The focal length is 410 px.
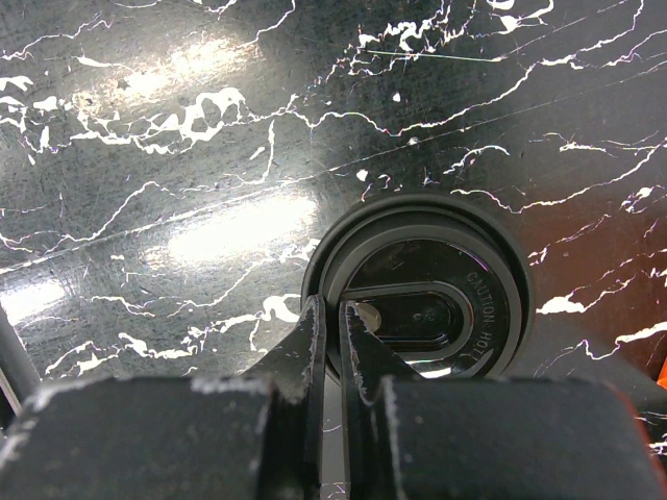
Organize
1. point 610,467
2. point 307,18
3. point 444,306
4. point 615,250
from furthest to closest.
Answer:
1. point 615,250
2. point 307,18
3. point 444,306
4. point 610,467

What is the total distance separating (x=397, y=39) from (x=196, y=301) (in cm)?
20.4

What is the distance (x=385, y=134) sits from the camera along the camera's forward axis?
9.59 inches

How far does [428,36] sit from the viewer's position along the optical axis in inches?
9.10

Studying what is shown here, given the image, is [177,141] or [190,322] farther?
[190,322]

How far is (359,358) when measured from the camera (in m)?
0.090

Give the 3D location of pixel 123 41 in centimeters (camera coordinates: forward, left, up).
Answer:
(23.5, 12.5, 12.4)

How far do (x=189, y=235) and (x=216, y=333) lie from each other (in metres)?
0.068

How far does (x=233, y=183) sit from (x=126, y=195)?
69mm

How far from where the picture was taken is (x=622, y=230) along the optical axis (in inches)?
9.99

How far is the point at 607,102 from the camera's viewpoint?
23.7cm

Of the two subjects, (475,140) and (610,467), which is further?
(475,140)

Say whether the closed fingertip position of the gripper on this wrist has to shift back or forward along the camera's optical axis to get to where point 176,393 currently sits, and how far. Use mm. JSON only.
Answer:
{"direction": "back", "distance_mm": 115}

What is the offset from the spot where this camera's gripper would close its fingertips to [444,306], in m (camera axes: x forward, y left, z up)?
(0.000, -0.041, 0.000)

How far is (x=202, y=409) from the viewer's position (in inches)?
1.43

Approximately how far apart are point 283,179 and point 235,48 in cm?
8.0

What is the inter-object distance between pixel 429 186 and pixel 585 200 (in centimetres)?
9.7

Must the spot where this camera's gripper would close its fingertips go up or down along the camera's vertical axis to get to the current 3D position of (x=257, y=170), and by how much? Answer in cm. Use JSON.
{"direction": "up", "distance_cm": 7.1}

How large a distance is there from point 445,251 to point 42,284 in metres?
0.268

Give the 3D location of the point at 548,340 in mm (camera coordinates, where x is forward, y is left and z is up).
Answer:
(271, -141, -57)

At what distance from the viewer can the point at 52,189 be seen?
0.836 feet

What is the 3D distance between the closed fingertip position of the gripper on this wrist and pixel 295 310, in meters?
0.125

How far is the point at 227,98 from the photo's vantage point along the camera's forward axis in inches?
9.48

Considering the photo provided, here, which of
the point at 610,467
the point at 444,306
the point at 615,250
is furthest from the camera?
the point at 615,250

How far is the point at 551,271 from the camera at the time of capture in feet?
0.854

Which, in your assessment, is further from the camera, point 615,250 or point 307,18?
point 615,250

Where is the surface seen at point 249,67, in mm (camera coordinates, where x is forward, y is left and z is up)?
(237, 51, 109)
